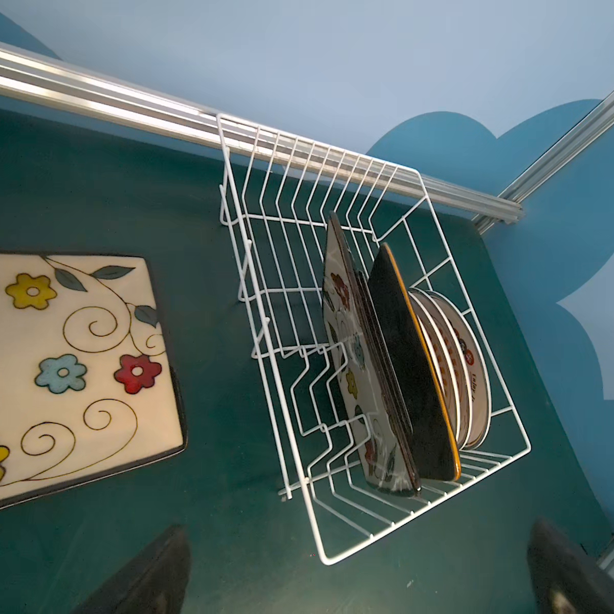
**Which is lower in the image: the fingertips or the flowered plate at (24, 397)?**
The fingertips.

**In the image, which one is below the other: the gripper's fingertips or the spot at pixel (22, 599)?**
The spot at pixel (22, 599).

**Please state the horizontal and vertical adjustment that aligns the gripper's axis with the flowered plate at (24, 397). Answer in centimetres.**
27 cm to the left / 8 cm down.

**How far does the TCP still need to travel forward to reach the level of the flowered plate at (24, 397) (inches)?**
Approximately 7 in.

